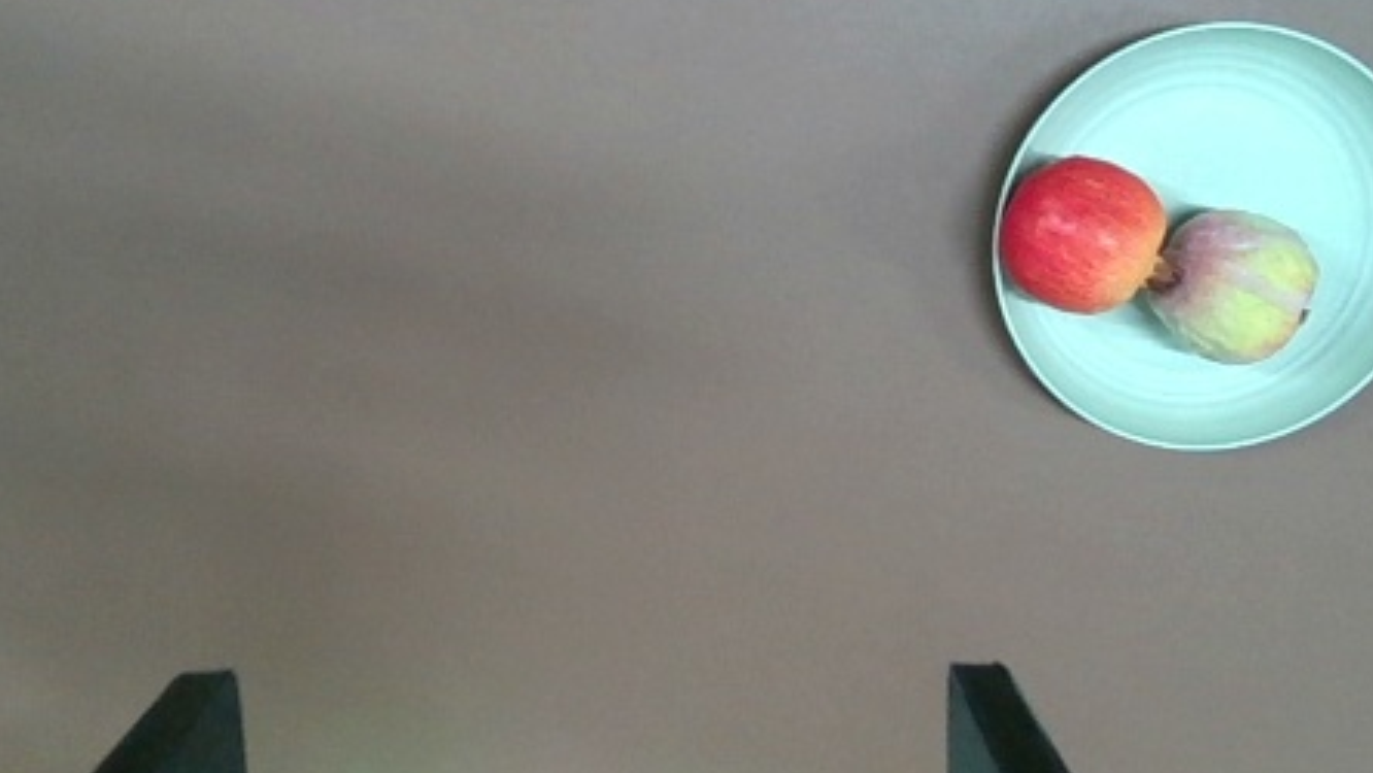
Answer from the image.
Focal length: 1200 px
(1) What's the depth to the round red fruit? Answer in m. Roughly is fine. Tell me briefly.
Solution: 0.57 m from the camera.
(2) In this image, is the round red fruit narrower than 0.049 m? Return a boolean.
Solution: False
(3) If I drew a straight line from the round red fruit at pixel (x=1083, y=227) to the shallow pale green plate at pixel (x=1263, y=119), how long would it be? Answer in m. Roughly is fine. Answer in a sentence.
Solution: I'd say 0.13 m.
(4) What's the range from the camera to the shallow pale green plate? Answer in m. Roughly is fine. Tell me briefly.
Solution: Approximately 0.62 m.
